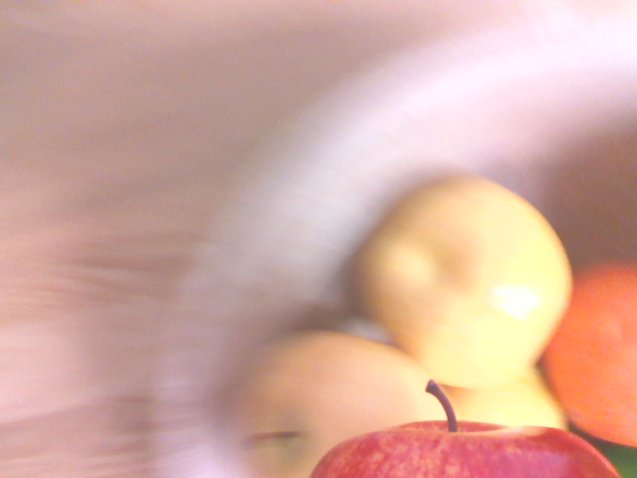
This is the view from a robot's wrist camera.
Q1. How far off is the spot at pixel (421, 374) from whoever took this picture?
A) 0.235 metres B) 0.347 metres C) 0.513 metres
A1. A)

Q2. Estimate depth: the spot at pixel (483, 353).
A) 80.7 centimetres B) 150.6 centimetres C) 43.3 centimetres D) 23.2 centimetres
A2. D)

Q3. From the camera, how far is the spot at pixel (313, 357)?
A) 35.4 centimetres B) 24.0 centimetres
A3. B)

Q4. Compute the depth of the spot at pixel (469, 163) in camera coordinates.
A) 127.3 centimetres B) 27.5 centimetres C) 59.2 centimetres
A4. B)

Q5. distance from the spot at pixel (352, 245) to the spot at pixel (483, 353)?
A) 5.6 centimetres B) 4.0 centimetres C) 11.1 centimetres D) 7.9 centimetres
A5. D)

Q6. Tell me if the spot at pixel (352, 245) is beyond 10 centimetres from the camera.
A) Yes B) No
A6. A)

